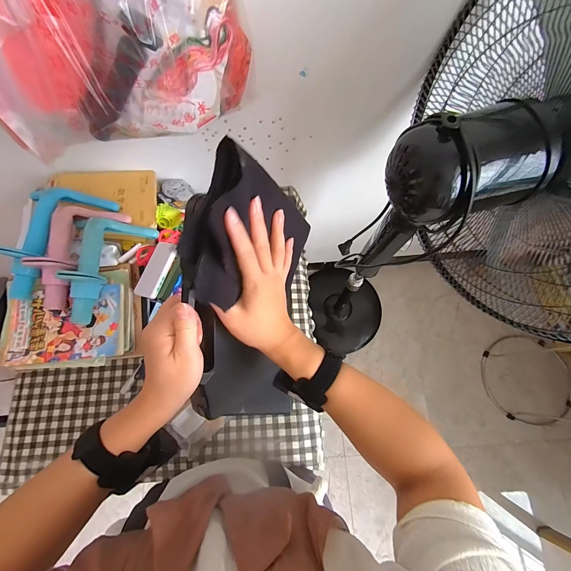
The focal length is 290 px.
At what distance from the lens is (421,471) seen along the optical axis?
254 mm

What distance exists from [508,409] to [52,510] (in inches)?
59.39

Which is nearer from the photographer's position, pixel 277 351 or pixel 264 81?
pixel 277 351

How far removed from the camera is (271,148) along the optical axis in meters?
0.656

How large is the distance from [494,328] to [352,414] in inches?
52.97

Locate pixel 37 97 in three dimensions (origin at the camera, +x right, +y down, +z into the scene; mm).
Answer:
(-341, -258, 402)

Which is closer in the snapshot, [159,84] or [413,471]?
[413,471]

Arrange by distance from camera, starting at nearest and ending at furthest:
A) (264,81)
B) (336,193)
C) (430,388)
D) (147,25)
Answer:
(147,25), (264,81), (336,193), (430,388)

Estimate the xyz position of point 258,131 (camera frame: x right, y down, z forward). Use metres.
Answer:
(-0.056, -0.322, 0.611)

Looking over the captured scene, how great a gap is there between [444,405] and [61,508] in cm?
132.9

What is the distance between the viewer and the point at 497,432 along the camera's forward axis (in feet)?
3.936

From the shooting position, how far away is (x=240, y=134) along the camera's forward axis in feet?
2.022

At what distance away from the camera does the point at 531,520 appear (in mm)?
1064

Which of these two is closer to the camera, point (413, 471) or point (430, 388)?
point (413, 471)

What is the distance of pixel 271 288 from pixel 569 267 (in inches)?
15.67

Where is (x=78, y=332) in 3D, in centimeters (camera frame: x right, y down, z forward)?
(-40.5, 9.2, 57.0)

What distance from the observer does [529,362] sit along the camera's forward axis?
1218 millimetres

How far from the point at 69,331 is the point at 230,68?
0.554 m

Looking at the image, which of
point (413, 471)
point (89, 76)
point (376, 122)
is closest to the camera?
point (413, 471)

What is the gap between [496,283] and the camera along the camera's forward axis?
500 millimetres

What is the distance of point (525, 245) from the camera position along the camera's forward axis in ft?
1.482

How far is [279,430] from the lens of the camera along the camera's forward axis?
0.594 meters

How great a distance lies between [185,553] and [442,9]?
70.1 centimetres
